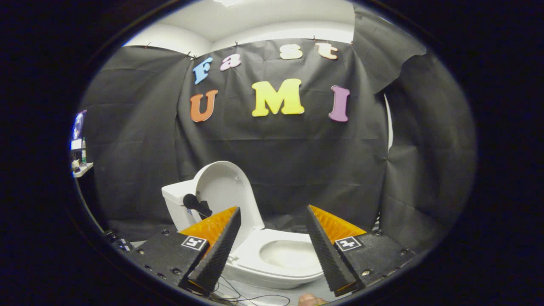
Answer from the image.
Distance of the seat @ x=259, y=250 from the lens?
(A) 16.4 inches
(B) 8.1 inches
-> (A)
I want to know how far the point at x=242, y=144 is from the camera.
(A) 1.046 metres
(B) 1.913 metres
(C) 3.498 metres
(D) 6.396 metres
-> (A)
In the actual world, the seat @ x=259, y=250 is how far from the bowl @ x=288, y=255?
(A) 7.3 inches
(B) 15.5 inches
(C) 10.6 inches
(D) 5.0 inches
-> (D)
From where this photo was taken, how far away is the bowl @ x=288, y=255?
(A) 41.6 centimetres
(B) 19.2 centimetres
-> (A)
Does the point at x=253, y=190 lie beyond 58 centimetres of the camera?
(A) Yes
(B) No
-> (A)
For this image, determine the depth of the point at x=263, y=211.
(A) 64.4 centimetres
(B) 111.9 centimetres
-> (B)
